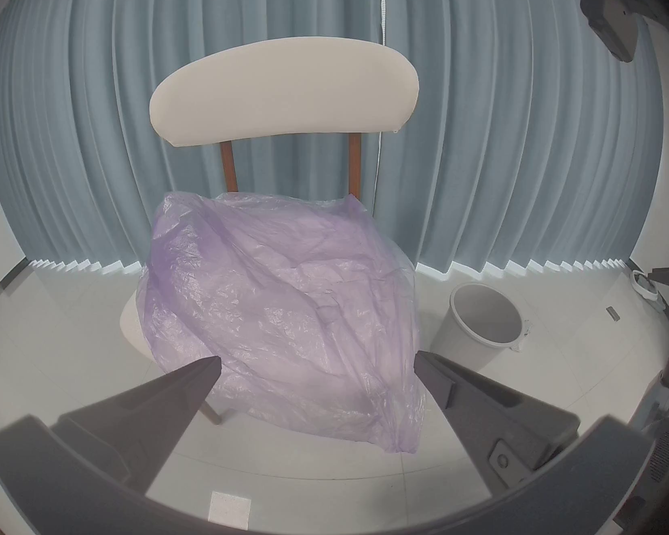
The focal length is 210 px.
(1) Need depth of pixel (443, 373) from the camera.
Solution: approx. 74 millimeters
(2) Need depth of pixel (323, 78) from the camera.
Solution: approx. 284 millimeters
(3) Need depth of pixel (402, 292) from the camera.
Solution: approx. 248 millimeters
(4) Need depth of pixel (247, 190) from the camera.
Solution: approx. 695 millimeters
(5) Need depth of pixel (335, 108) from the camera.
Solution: approx. 324 millimeters
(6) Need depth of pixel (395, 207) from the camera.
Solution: approx. 809 millimeters
